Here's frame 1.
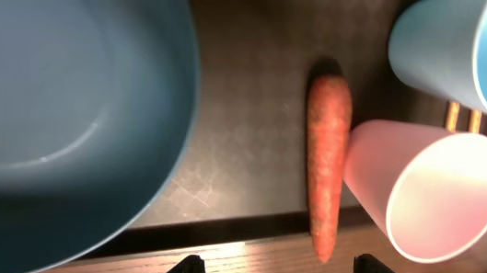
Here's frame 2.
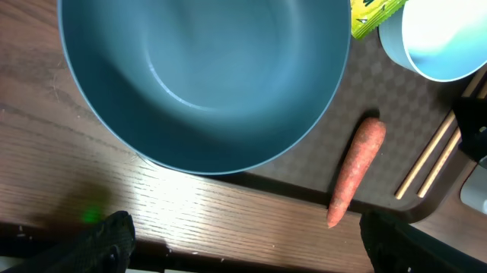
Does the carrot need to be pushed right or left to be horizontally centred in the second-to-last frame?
left
